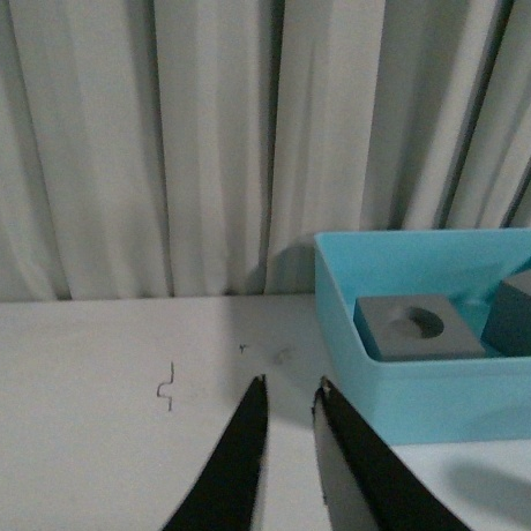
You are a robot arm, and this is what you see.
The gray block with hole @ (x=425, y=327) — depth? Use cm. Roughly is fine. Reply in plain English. The depth at the gray block with hole @ (x=425, y=327) is 44 cm.
